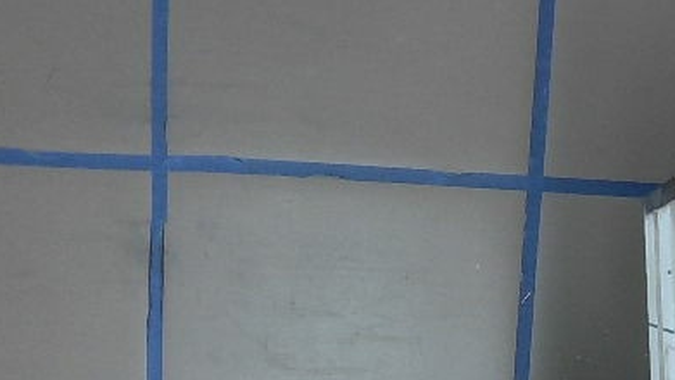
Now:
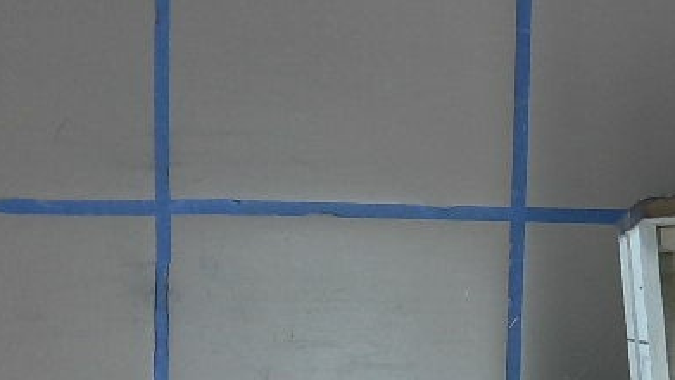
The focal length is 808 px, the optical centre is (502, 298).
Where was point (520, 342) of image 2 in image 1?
[532, 319]
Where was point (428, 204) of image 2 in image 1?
[440, 170]
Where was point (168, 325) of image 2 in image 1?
[162, 288]
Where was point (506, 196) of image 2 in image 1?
[523, 163]
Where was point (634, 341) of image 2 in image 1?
[657, 327]
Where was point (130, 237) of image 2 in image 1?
[124, 193]
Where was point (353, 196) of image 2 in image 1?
[360, 158]
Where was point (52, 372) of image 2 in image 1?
[41, 332]
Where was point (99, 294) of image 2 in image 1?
[91, 252]
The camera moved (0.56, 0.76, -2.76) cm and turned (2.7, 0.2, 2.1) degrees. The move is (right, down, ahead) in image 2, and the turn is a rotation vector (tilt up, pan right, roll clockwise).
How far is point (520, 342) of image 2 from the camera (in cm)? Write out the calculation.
In image 1: (532, 319)
Lens distortion: small
Corrected for the turn = (532, 319) rotated by (-2.7, -0.2, -2.1) degrees = (531, 356)
Disparity in y = 356 - 342 = 14 px
Pixels from centre = 356 - 298 = 58 px
Depth = (focal length * move down - pixels from centre * move ahead) / disparity = (808 * 0.76 - 58 * (-2.76)) / 14 = (614.08 - (-160.08)) / 14 = 774.16 / 14 = 55.3 cm
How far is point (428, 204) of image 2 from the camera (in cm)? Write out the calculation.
In image 1: (440, 170)
Lens distortion: small
Corrected for the turn = (440, 170) rotated by (-2.7, -0.2, -2.1) degrees = (434, 211)
Disparity in y = 211 - 204 = 7 px, too small to triangulate
Depth by eye ≈ 54.1 cm
